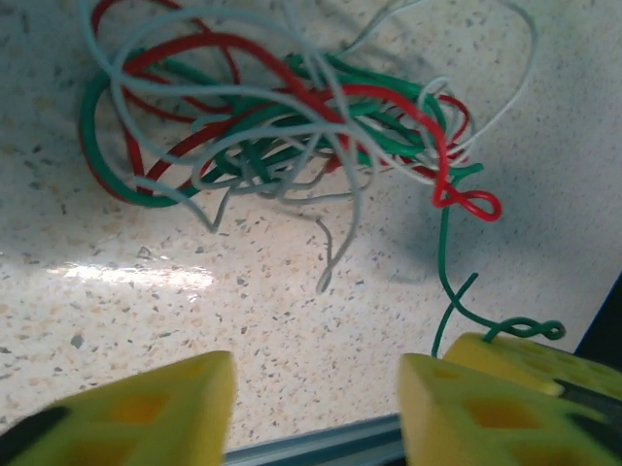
Of point 587,97 and point 86,288, the one nearer the lens is point 86,288.
The actual distance between point 464,342 and point 86,288 is close to 134 millimetres.
The distance from the camera to point 218,380 is 82 millimetres.
